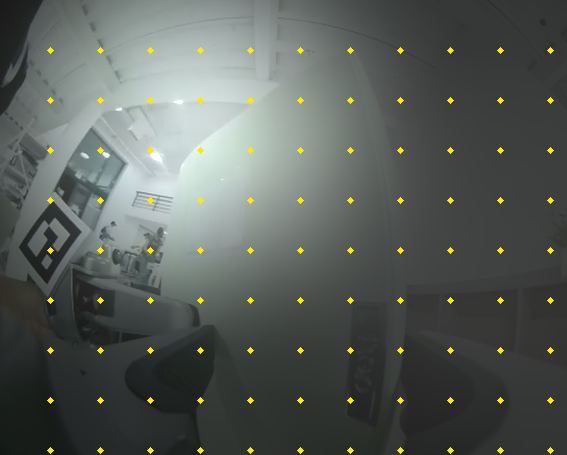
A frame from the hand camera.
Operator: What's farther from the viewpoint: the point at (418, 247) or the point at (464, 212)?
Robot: point at (418, 247)
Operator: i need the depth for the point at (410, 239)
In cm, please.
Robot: 96.4
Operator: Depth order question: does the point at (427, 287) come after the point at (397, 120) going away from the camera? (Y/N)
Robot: N
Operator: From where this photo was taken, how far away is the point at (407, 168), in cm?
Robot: 115.5
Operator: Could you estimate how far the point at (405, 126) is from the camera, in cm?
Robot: 128.4
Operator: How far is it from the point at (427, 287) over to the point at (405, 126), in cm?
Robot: 146.7
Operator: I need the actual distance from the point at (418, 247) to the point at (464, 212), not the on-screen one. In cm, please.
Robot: 36.0
